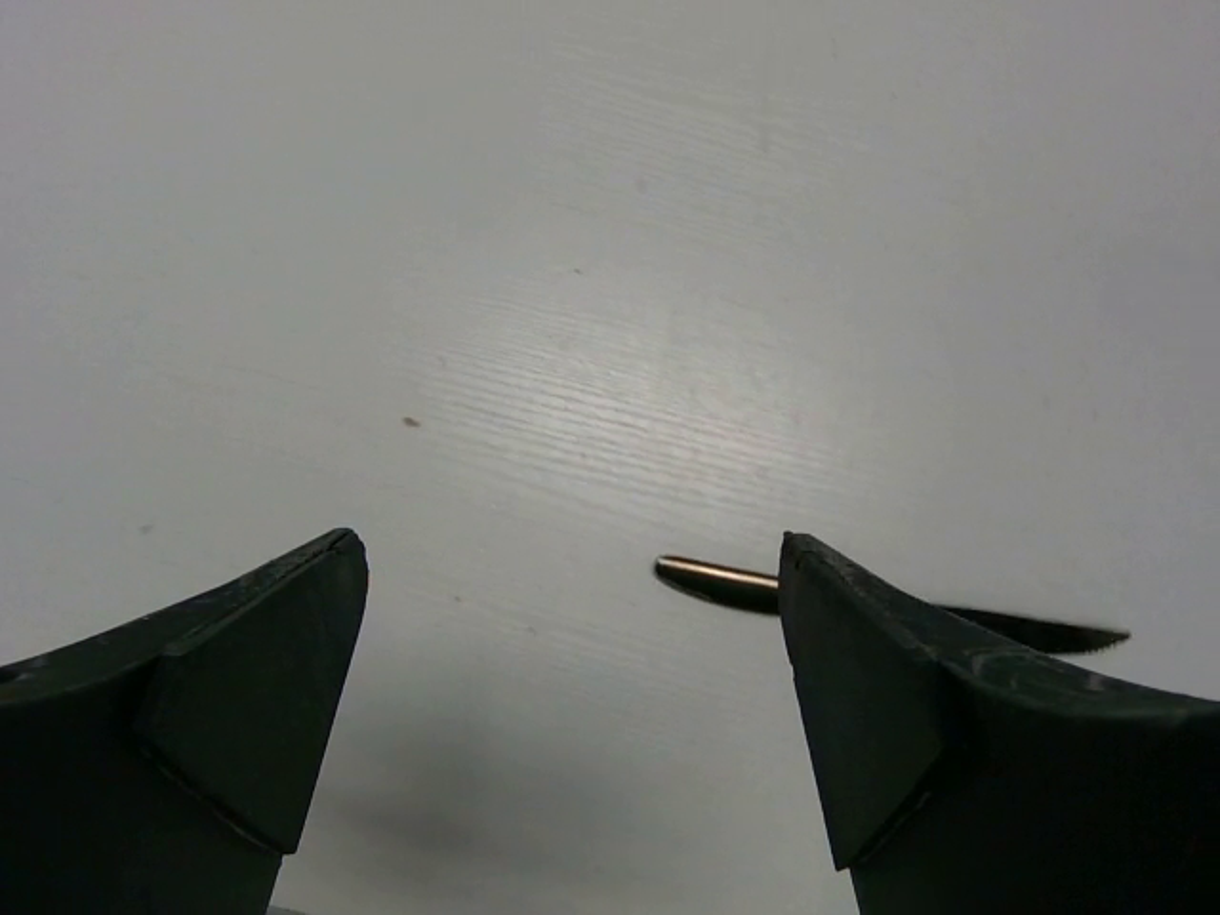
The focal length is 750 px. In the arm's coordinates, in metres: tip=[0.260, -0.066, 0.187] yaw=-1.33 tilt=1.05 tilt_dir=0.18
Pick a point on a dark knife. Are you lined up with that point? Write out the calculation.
Dark knife: at (738, 589)
Where the gripper would land if it went straight down: (543, 569)
Offset right in the picture ≈ 0.084 m
Offset up in the picture ≈ -0.008 m
Picture right, in the arm's axes = (cos(yaw), sin(yaw)) = (cos(-1.33), sin(-1.33)) = (0.238, -0.971)
Picture up, in the arm's axes = (-sin(yaw), cos(yaw)) = (0.971, 0.238)
Move = offset right * picture right + offset up * picture up = 0.084 * (0.238, -0.971) + (-0.008) * (0.971, 0.238) = (0.012, -0.083) m
New position = tip + move = (0.260, -0.066) + (0.012, -0.083) = (0.272, -0.149) m
Length of the move = sqrt(0.012^2 + (-0.083)^2) = 0.084 m
Lined up (within 0.02 m)? 0.084 >= 0.02, so no
